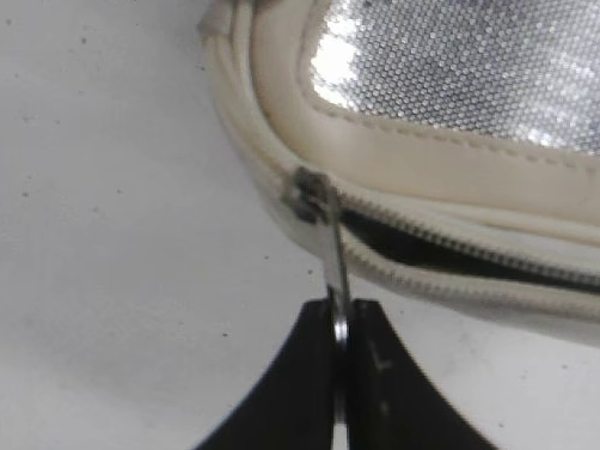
how about the point at (85, 140), is it farther than 5 inches from the camera

Yes.

Does the point at (248, 49) lie beyond 2 inches of the camera?

Yes.

What's the depth of the point at (361, 92) in this frame (inches)? Tell me briefly.

Around 4.2 inches.

Give me the depth of the point at (4, 285). [inches] Tell me briefly.

About 10.2 inches from the camera.

Quick sanity check: the point at (527, 223) more than 8 inches out from the camera?

No.

Which object, the point at (73, 443) or the point at (269, 184), has more distance to the camera? Answer in a sentence.

The point at (73, 443) is the farther one.

